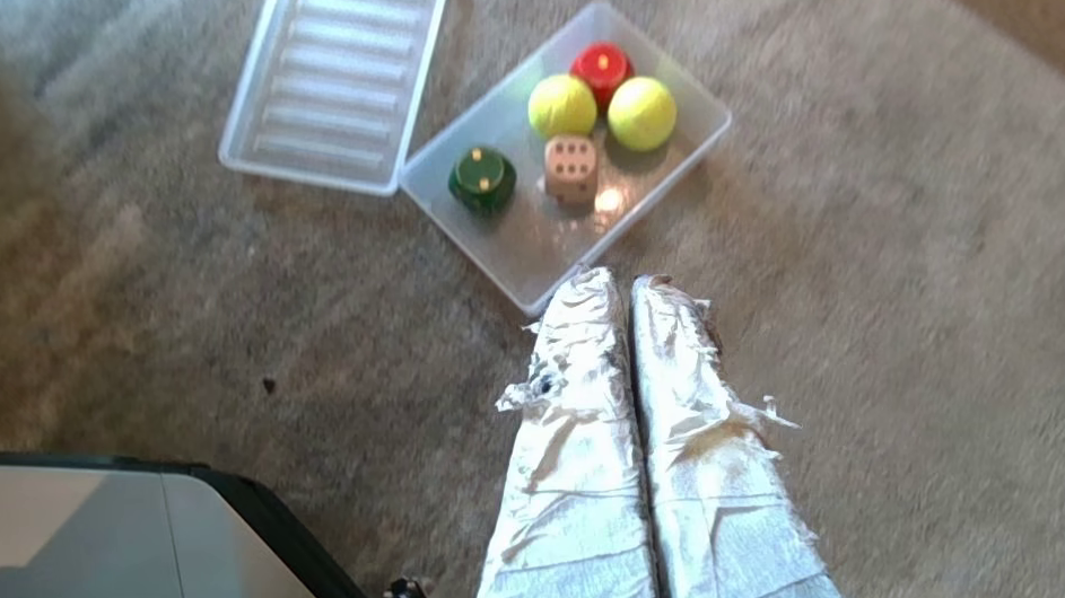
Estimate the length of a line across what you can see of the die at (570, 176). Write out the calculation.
Actual size ≈ 6.4 cm
Edge pixels: (570, 135), (570, 204)
Size in pixels = 204 − 135 = 69 px
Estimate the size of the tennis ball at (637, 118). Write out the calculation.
Actual size ≈ 6.5 cm
Edge pixels: (617, 139), (667, 89)
Size in pixels = √((667 − 617)² + (139 − 89)²) = 71 px
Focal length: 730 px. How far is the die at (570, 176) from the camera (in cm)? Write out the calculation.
Depth = focal length × actual size ÷ size in pixels = 730 × 6.4 ÷ 69 = 67.7 cm
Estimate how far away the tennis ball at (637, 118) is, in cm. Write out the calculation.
Depth = focal length × actual size ÷ size in pixels = 730 × 6.5 ÷ 71 = 66.8 cm
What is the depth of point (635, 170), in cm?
72.0
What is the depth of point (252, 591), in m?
0.413
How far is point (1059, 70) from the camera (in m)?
0.755
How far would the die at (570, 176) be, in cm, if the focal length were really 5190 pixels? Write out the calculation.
Depth = focal length × actual size ÷ size in pixels = 5190 × 6.4 ÷ 69 = 481.4 cm
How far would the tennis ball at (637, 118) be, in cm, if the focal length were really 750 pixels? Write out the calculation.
Depth = focal length × actual size ÷ size in pixels = 750 × 6.5 ÷ 71 = 68.7 cm
